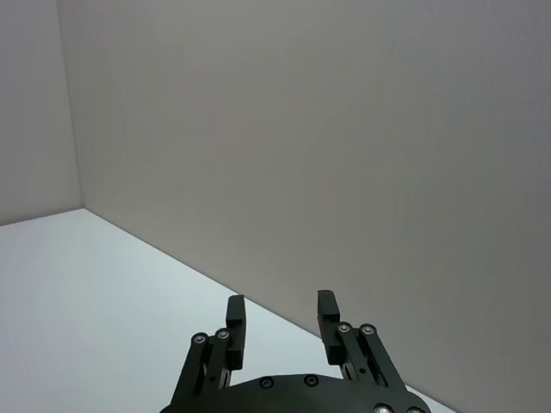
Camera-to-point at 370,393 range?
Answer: about 9.7cm
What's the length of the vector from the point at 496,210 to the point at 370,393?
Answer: about 24.6cm
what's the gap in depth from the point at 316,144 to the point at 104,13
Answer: about 17.6cm
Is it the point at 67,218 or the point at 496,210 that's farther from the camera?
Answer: the point at 67,218
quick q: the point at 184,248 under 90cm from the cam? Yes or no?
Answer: yes
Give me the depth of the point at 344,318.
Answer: about 40.6cm
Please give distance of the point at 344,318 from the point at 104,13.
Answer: about 59.3cm
